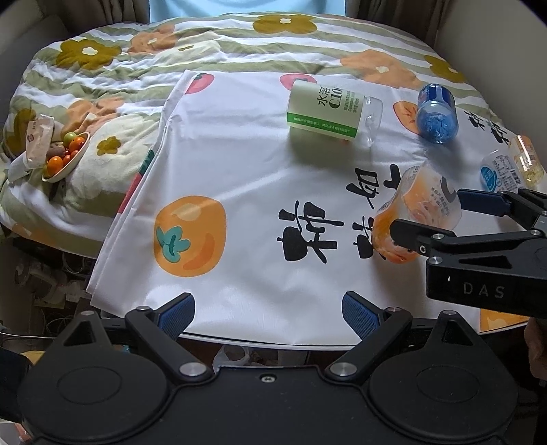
**Question:** What's nearer the camera in this picture, pixel column 71, row 158 or pixel column 140, row 259? Reply in plain English.
**Answer:** Comparing pixel column 71, row 158 with pixel column 140, row 259, the nearer to the camera is pixel column 140, row 259.

**Question:** What's nearer the camera in this picture, pixel column 449, row 189 or pixel column 352, row 135? Reply in plain English.
**Answer:** Comparing pixel column 449, row 189 with pixel column 352, row 135, the nearer to the camera is pixel column 449, row 189.

**Question:** What's nearer the camera in this picture, pixel column 159, row 155 or pixel column 337, row 65? Reply in plain English.
**Answer:** Comparing pixel column 159, row 155 with pixel column 337, row 65, the nearer to the camera is pixel column 159, row 155.

**Question:** Can you estimate how far pixel column 158, row 183 is from pixel column 352, row 135? Reply in plain English.
**Answer:** Between pixel column 352, row 135 and pixel column 158, row 183, the distance is 225 millimetres.

**Question:** Depth estimate for pixel column 158, row 183, please. Reply in plain English.
**Answer:** Pixel column 158, row 183 lies at roughly 260 millimetres from the camera.

